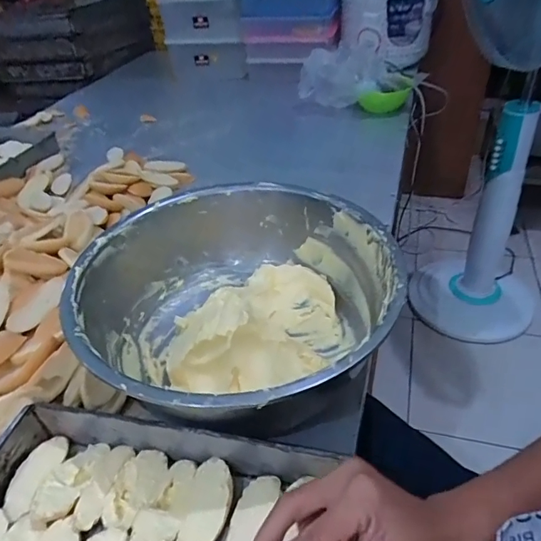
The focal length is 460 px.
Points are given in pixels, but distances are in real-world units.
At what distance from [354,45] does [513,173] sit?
62.9 cm

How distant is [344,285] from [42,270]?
0.46 metres

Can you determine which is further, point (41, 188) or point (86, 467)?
point (41, 188)

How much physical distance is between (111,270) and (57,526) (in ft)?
0.98

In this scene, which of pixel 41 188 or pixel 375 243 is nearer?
pixel 375 243

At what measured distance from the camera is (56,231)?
2.694 ft

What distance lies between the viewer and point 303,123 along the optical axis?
1313 millimetres

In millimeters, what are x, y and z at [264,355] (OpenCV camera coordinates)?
(-7, 105, 564)

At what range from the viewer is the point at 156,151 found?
3.866 feet

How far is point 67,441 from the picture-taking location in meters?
0.52

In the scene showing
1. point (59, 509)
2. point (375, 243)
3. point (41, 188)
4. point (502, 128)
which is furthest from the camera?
point (502, 128)

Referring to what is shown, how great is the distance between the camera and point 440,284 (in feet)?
5.05

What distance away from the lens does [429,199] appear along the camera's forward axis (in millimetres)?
2001

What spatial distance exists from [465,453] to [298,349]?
783 mm

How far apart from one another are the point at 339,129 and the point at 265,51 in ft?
1.35

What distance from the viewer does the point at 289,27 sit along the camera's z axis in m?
1.59

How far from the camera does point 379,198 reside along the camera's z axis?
1400 mm

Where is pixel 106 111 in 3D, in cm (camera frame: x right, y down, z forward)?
(-50.4, -49.1, 142.1)

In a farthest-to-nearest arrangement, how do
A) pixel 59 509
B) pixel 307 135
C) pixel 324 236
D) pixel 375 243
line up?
pixel 307 135 → pixel 324 236 → pixel 375 243 → pixel 59 509

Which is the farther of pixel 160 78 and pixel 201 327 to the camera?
pixel 160 78

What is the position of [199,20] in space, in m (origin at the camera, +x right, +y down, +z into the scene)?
(-0.229, -0.804, 1.487)

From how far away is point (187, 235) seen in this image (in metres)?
0.70

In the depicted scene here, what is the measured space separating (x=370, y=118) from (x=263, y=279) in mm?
763
